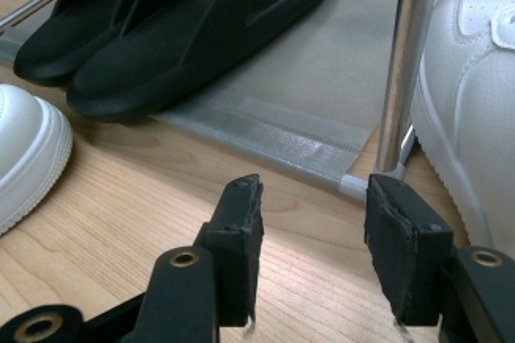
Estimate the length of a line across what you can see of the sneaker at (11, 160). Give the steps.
Physical span ≈ 9.3 cm
Opposite edges: (11, 86), (11, 225)
Apparent span = 225 - 86 = 139 px
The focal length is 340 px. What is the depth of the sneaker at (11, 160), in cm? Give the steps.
Depth = focal length * physical span / apparent span = 340 * 9.3 / 139 = 22.7 cm
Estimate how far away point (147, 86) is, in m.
0.23
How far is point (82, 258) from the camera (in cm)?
20.4
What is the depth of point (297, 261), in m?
0.18
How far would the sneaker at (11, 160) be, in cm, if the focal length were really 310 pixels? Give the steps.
Depth = focal length * physical span / apparent span = 310 * 9.3 / 139 = 20.7 cm
